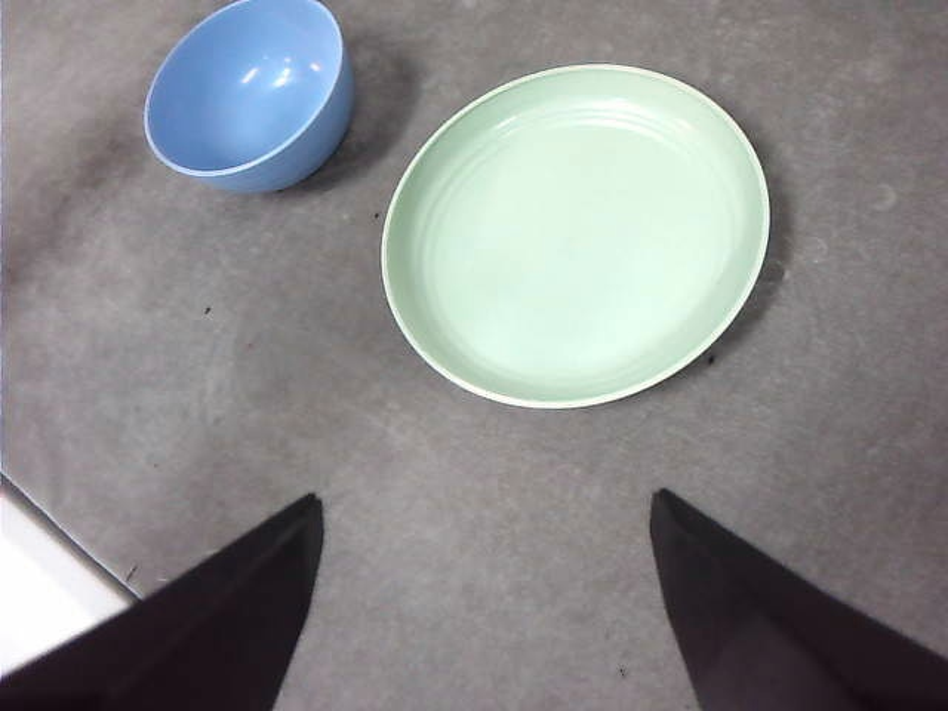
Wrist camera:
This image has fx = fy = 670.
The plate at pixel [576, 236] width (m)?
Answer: Approximately 0.198 meters.
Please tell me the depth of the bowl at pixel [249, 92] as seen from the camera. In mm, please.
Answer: The bowl at pixel [249, 92] sits about 461 millimeters away.
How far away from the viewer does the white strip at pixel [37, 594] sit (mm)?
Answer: It's about 381 millimeters away.
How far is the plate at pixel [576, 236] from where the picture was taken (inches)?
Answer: Approximately 14.4 inches.
